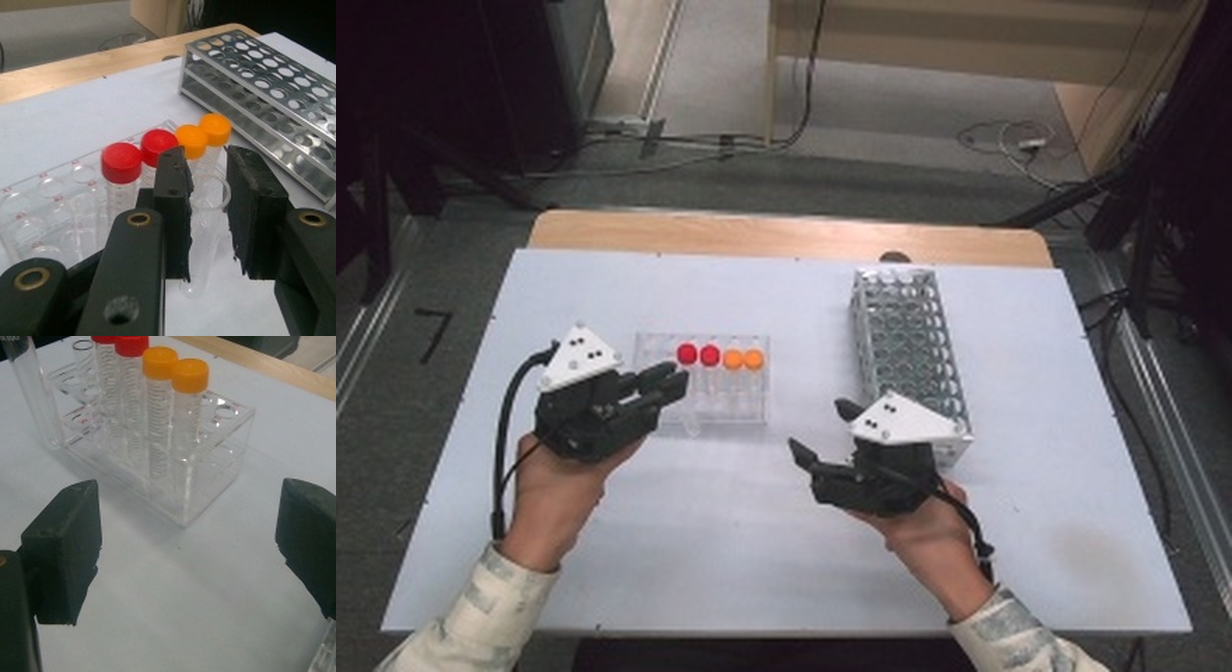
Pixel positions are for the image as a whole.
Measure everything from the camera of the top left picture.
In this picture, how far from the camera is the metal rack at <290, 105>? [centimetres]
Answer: ~30.7 cm
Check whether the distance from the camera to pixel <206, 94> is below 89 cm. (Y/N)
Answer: Y
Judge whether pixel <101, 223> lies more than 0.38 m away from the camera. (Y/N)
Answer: N
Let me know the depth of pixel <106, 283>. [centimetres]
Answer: ~5.4 cm
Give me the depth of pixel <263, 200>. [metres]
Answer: ~0.078 m
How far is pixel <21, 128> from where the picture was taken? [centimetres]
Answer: ~34.2 cm
